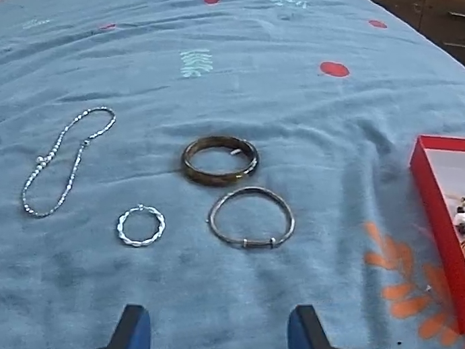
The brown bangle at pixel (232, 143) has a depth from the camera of 17 inches.
